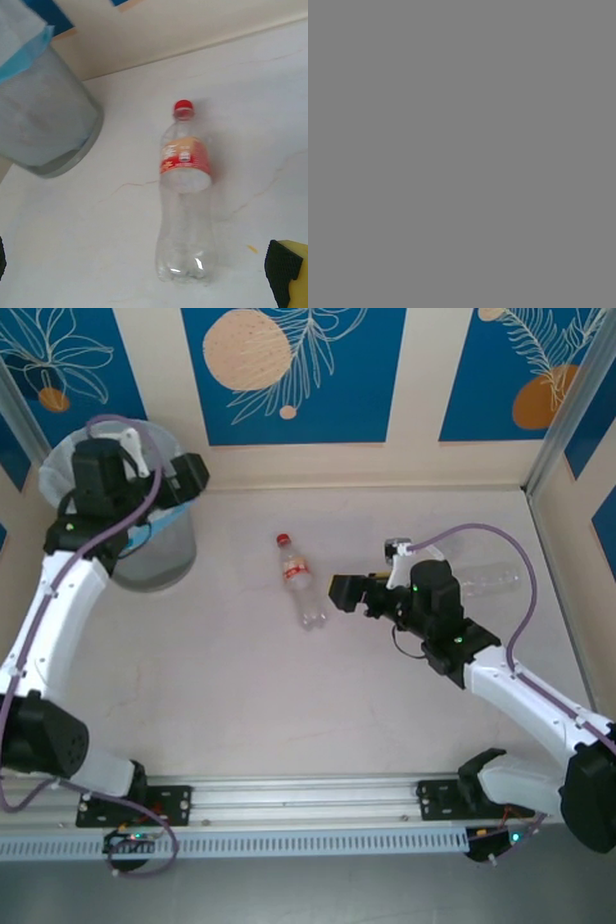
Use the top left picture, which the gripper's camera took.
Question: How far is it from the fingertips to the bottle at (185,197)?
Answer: About 251 mm

